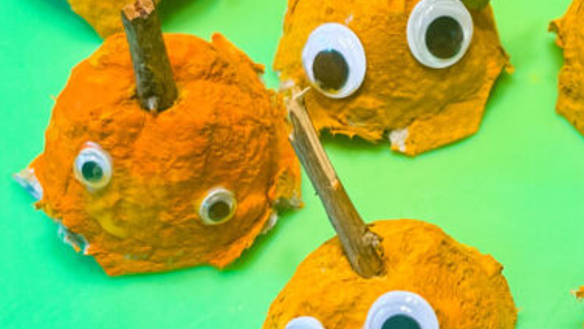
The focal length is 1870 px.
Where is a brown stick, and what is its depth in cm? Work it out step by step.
Location: (335, 194)
Edges: (288, 100), (374, 273)
Size in the image = √((374 - 288)² + (273 - 100)²) = 193 px
True size ≈ 3.6 cm
Depth = focal length · true size / size in the image = 1870 · 3.6 / 193 = 34.9 cm
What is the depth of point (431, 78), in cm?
41.8
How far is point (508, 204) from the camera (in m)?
0.420
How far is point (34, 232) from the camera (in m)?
0.411
